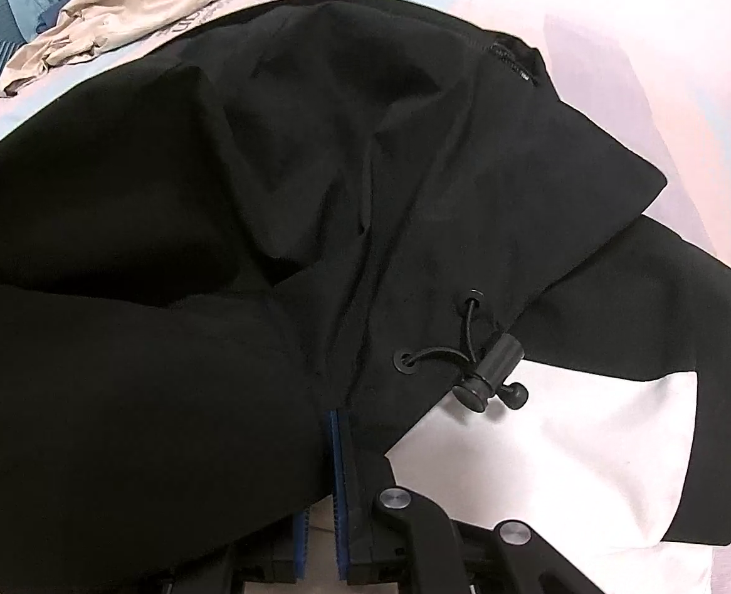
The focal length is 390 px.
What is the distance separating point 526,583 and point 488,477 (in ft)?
0.23

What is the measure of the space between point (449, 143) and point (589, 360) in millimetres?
110

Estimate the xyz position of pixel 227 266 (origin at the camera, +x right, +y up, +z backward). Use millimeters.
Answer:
(-47, 11, -125)

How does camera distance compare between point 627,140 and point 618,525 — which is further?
point 627,140

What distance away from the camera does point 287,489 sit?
77 mm

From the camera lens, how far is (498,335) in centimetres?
13.2

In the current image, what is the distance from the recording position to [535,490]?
11.7 centimetres

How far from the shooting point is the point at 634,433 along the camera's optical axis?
0.13 m

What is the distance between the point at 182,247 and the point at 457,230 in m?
0.10

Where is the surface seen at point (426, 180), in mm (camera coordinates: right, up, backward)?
(25, 47, -152)

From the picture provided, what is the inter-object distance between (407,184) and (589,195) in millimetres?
93

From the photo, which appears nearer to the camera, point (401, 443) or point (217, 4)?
point (401, 443)

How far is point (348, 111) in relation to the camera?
0.16 metres

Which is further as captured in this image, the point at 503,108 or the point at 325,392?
the point at 503,108

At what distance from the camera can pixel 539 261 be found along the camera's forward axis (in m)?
0.15

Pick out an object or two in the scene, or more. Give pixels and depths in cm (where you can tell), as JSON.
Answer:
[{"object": "beige garment", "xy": [139, 7]}, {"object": "pillow", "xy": [565, 453], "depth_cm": 12.5}, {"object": "jacket", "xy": [126, 296]}, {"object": "drawcord toggle", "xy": [493, 368], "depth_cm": 12.3}]

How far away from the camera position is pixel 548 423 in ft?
0.43

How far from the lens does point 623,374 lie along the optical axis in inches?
5.52
